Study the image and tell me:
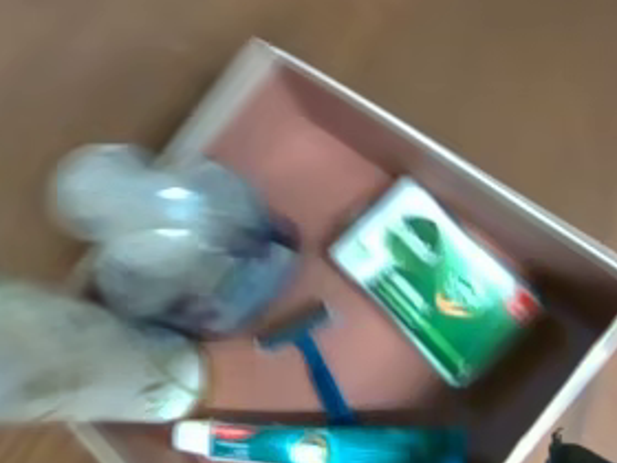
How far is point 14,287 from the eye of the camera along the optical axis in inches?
10.49

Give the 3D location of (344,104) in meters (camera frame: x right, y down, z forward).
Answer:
(0.015, -0.056, 0.325)

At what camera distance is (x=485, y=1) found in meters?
0.416

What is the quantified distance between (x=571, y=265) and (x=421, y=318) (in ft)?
0.237

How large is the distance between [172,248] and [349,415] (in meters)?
0.141

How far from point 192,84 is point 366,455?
0.804 ft

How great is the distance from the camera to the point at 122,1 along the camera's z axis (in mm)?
478

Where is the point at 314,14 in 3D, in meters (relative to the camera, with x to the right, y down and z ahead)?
(0.002, -0.132, 0.439)

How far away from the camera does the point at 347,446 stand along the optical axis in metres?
0.340

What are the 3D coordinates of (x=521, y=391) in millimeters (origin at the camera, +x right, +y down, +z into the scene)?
(99, 76, 356)

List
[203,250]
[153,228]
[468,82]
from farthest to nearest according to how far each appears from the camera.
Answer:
[468,82], [203,250], [153,228]

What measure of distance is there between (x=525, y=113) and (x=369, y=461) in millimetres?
196

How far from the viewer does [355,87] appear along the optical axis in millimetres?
420

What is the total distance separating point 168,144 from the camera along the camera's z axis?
0.439m

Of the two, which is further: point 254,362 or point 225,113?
point 254,362

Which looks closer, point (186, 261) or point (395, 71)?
point (186, 261)

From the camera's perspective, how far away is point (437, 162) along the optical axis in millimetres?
311

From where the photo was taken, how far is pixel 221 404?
0.386m

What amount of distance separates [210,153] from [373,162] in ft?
0.314

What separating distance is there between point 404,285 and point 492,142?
9.7 cm

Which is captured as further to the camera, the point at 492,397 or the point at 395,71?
the point at 395,71

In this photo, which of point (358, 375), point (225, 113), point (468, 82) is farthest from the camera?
point (468, 82)

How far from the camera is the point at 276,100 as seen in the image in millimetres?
368
